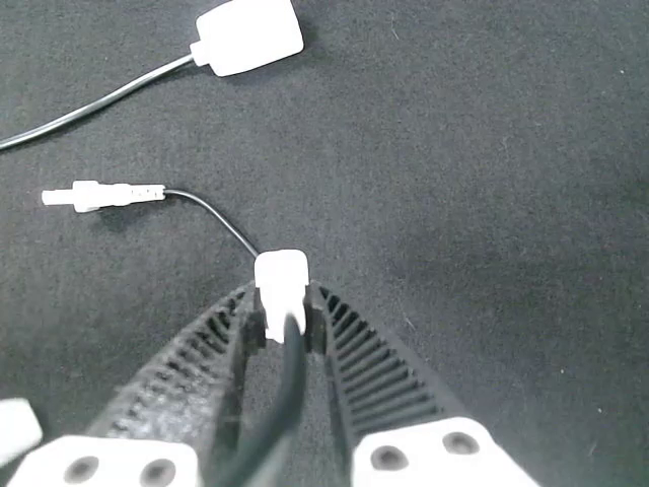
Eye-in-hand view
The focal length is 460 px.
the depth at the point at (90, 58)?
Around 25.5 cm
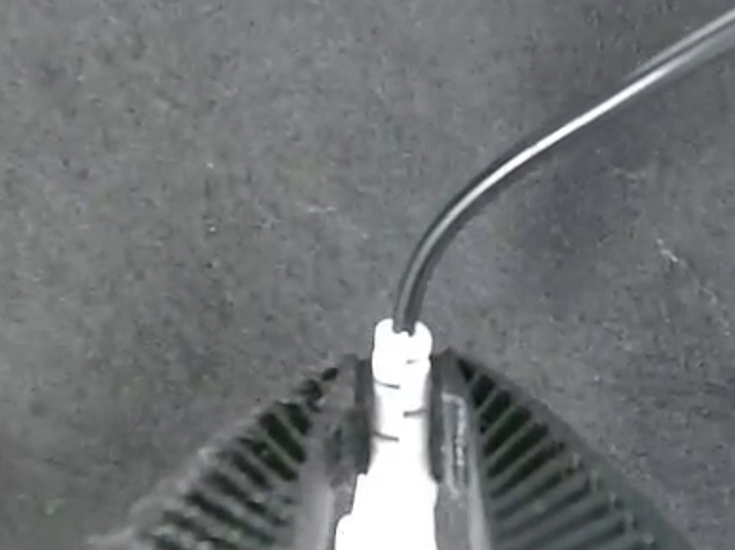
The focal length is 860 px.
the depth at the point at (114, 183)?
Around 18.1 cm
